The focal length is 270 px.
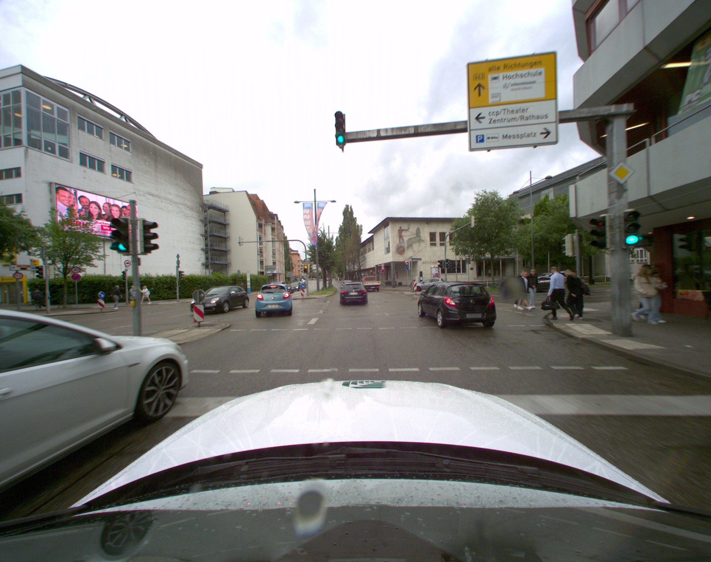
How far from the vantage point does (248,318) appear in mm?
11838

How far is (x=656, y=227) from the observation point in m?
9.50

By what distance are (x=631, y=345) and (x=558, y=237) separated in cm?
2337

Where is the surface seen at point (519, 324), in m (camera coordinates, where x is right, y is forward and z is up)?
(5.29, 8.86, -1.47)

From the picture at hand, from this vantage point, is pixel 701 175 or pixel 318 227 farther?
pixel 318 227

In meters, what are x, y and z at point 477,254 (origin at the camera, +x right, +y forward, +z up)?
(11.41, 25.88, 2.38)

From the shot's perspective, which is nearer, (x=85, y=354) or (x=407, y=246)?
(x=85, y=354)

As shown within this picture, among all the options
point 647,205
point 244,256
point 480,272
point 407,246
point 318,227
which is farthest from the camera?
point 244,256

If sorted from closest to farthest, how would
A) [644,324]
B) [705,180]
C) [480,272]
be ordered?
[705,180] → [644,324] → [480,272]

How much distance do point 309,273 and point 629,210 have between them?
22.9m

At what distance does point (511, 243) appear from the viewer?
2340 cm

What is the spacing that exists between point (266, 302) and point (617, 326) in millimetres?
11794

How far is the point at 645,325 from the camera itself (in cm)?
752

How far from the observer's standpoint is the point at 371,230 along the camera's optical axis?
152 ft

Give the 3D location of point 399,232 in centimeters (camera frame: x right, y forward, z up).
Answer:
(568, 3876, 680)

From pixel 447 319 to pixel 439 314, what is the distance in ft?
1.23

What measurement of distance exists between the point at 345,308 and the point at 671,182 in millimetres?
12676

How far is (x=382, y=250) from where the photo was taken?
143ft

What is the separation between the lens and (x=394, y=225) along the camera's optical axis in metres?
38.7

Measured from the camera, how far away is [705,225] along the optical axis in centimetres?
804

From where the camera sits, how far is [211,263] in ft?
177

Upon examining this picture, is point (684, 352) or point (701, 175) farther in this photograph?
point (701, 175)

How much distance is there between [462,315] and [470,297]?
2.21ft
